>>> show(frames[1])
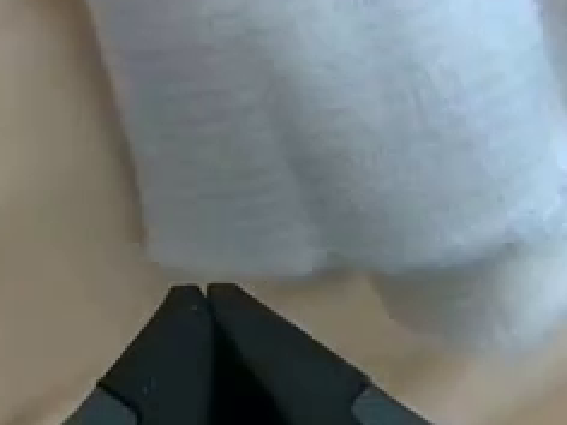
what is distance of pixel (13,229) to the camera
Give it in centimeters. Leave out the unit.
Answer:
11.7
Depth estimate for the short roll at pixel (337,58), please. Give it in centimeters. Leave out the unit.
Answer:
10.3
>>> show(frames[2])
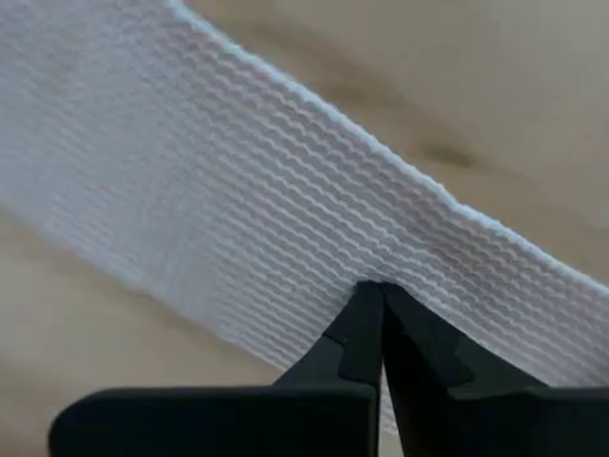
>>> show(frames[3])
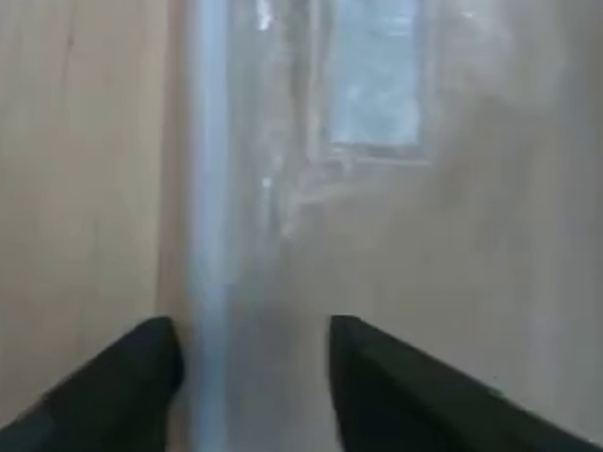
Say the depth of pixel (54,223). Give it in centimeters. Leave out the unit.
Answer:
8.7
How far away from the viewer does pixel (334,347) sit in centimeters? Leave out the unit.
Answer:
10.4
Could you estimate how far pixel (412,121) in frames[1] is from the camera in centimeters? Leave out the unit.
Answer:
10.8
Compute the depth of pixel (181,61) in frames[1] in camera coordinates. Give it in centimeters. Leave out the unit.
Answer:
10.2
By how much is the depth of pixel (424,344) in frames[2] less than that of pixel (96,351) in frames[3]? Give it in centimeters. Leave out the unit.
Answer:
2.3
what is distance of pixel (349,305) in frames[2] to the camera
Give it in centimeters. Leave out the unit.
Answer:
9.1
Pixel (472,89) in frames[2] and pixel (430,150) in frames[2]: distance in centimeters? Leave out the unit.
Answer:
1.3
